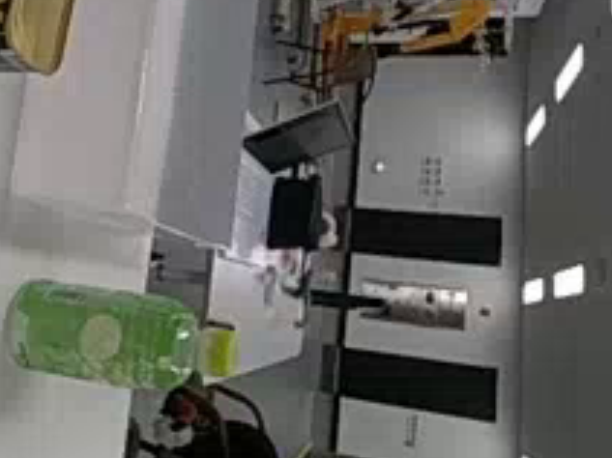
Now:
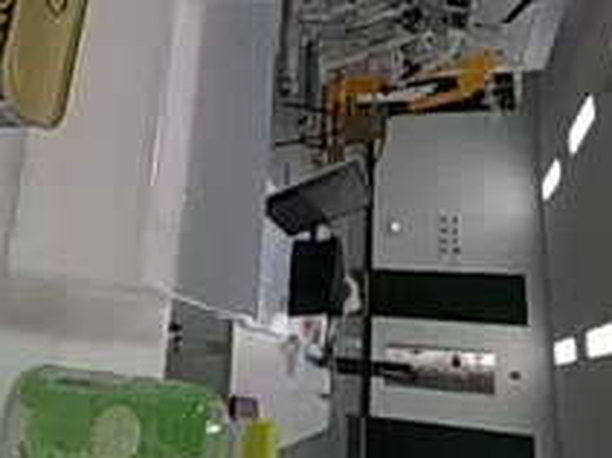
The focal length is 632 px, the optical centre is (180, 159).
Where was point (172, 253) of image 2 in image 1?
[155, 186]
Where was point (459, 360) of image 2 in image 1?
[433, 297]
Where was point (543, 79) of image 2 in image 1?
[536, 24]
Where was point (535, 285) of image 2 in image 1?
[511, 227]
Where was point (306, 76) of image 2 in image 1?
[298, 14]
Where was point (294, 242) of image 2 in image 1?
[275, 178]
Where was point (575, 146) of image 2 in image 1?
[562, 92]
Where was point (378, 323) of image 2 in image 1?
[357, 259]
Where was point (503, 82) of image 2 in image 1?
[494, 28]
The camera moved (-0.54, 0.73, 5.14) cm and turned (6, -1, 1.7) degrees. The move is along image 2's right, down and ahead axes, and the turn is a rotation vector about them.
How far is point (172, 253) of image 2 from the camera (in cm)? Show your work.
In image 1: (155, 186)
Lens distortion: small
Without the rotation = (155, 186) rotated by (-6, 1, -1.7) degrees = (168, 253)
Parallax in x = 168 - 172 = -4 px, too small to triangulate
Estimated depth ~ 60.0 cm
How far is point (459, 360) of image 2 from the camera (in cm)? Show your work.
In image 1: (433, 297)
Lens distortion: small
Without the rotation = (433, 297) rotated by (-6, 1, -1.7) degrees = (459, 361)
Parallax in y = 361 - 360 = 1 px, too small to triangulate
Estimated depth ~ 777.5 cm
